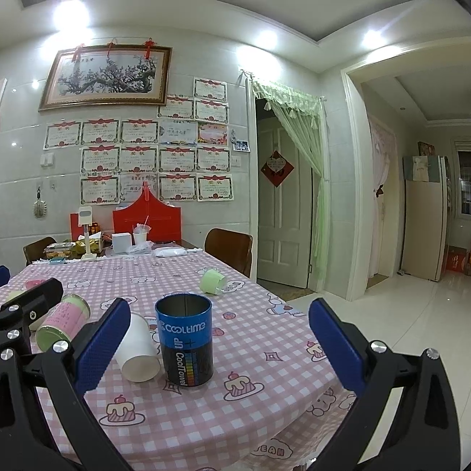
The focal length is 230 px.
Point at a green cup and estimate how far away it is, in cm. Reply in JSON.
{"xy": [212, 283], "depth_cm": 52.7}
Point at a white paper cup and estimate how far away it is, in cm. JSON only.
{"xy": [136, 355], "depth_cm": 22.8}
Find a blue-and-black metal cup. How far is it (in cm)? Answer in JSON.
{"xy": [186, 336], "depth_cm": 21.9}
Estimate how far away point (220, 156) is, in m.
1.59
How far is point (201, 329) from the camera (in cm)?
22.7
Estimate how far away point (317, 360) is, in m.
0.27
